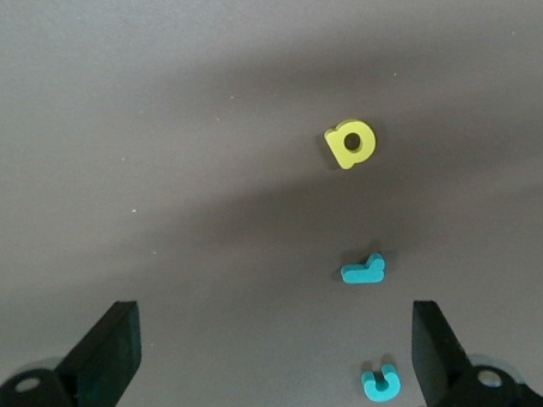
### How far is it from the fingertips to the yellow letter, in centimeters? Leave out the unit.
11.7

